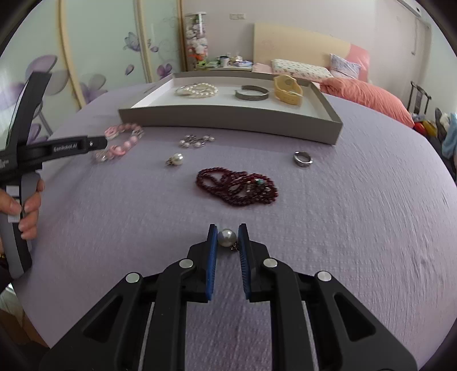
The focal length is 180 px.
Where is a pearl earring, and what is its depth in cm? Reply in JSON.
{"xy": [227, 237], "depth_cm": 11.8}
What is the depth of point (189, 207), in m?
0.146
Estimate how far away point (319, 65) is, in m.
1.522
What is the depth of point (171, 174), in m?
0.171
